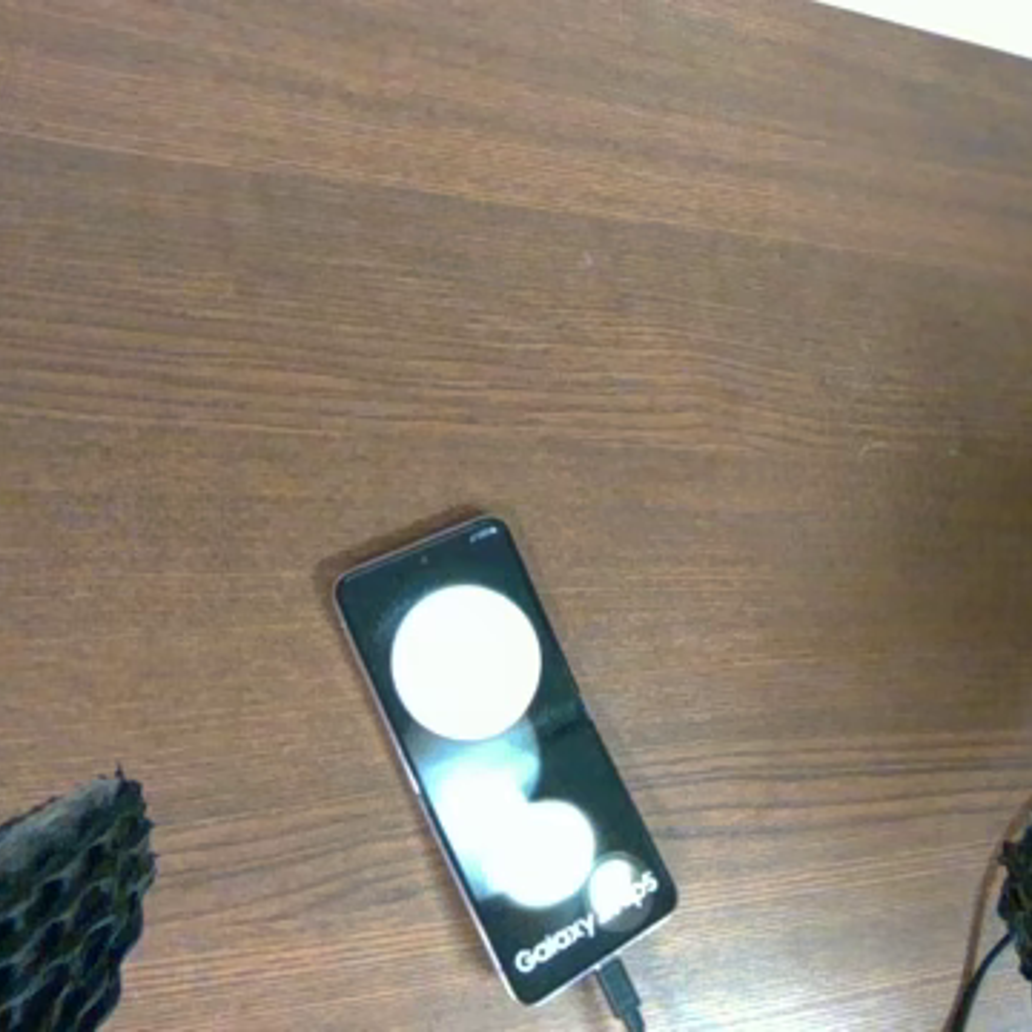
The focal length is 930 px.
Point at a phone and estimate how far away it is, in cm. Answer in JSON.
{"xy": [511, 769], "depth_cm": 34.1}
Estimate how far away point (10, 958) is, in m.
0.07
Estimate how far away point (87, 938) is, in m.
0.08
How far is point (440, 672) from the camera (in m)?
0.34
